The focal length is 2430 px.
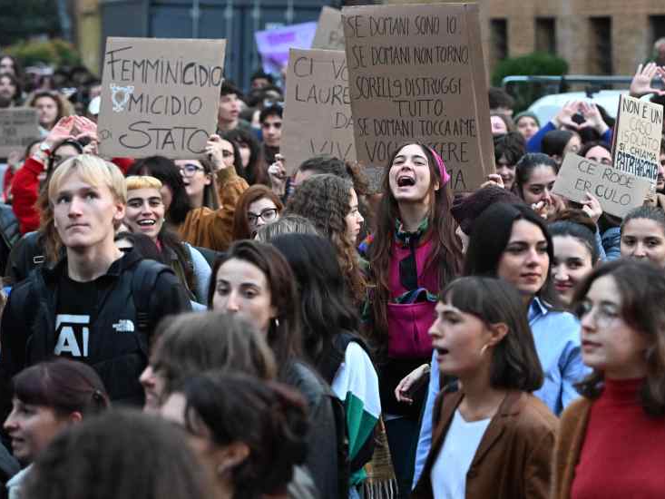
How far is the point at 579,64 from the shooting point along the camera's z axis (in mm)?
49938

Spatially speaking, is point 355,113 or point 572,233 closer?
point 572,233

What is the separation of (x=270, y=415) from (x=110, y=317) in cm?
280

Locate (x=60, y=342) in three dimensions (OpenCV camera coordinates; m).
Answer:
(-0.92, 0.31, 8.17)

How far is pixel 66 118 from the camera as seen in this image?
48.6 ft

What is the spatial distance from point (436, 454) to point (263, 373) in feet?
5.05

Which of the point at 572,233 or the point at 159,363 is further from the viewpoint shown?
the point at 572,233

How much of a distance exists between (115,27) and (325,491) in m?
49.8

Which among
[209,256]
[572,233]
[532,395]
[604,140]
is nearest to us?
[532,395]

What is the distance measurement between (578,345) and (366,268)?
2749mm

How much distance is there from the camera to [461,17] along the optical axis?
13.0m

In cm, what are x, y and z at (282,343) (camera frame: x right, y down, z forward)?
(-16, 30, 769)

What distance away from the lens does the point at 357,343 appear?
8.52 m

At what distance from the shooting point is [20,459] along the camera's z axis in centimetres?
810

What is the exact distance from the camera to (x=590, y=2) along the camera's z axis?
50.2 metres

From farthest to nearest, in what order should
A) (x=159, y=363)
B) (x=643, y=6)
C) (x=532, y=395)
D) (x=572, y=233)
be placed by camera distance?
(x=643, y=6)
(x=572, y=233)
(x=532, y=395)
(x=159, y=363)

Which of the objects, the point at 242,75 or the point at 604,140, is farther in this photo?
the point at 242,75

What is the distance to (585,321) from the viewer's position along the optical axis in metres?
6.77

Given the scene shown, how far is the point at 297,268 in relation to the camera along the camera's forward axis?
8.32m

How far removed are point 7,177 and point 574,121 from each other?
4.59 m

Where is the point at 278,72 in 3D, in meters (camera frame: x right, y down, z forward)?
(-0.84, -2.73, 37.33)

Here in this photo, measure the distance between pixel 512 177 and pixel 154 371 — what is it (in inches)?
376

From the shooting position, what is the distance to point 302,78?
1477cm
